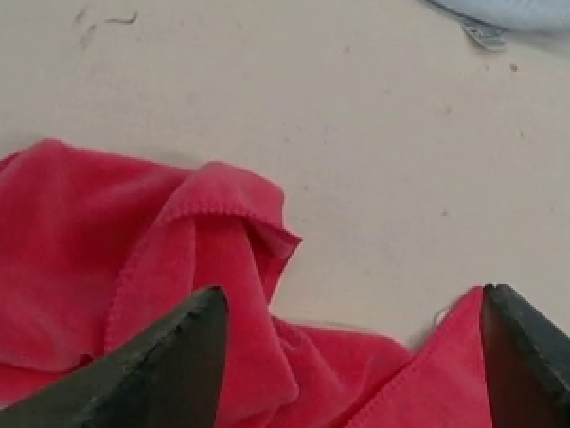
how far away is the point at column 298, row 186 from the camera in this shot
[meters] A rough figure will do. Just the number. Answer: 0.40
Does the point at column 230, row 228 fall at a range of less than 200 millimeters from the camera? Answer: no
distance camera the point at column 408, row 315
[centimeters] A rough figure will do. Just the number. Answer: 41
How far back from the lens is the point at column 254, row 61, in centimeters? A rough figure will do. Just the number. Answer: 40
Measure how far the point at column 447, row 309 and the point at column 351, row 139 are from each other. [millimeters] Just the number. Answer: 112
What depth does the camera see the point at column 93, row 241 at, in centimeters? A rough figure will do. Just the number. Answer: 34
